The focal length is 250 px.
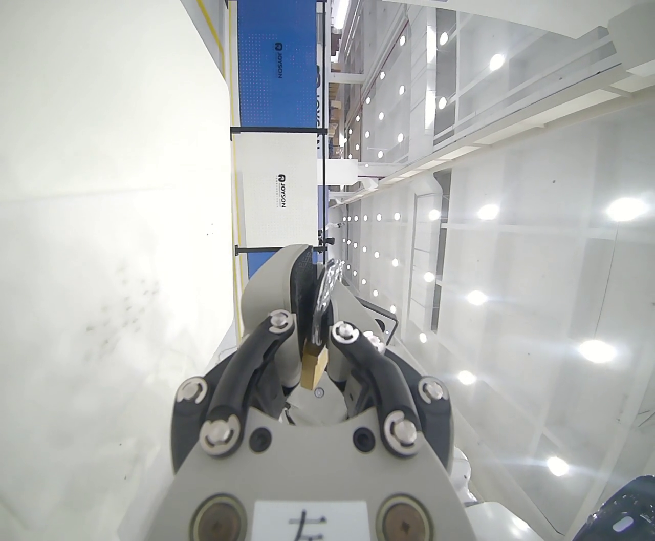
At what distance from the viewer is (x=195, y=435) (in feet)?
0.205

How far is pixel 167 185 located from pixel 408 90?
7.235 metres

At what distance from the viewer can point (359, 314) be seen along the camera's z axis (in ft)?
0.343

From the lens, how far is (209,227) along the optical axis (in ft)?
1.523

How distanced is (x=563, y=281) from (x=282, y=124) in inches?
170.53

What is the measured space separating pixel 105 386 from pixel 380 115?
8.181m

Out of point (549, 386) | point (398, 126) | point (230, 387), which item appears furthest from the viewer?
point (398, 126)

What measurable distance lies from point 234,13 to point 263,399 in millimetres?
3643

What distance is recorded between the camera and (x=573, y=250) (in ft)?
10.329

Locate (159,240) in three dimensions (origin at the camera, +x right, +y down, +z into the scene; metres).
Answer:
(-0.192, -0.038, 0.291)

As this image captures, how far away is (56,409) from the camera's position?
155 millimetres

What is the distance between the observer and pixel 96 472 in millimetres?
191

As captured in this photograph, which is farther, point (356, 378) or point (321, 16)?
point (321, 16)

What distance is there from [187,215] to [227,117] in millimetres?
315

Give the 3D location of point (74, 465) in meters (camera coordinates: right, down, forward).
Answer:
(-0.189, 0.151, 0.168)

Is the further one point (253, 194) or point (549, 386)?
point (549, 386)

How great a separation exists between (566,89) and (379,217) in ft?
16.245

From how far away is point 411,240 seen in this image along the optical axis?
249.90 inches

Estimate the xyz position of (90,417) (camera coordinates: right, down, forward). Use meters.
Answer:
(-0.189, 0.121, 0.188)

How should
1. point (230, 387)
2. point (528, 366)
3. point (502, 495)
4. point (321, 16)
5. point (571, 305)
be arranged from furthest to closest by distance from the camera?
1. point (502, 495)
2. point (528, 366)
3. point (571, 305)
4. point (321, 16)
5. point (230, 387)

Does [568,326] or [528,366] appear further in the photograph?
[528,366]

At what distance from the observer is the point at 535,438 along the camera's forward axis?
12.121ft

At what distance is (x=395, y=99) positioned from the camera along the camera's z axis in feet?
20.046
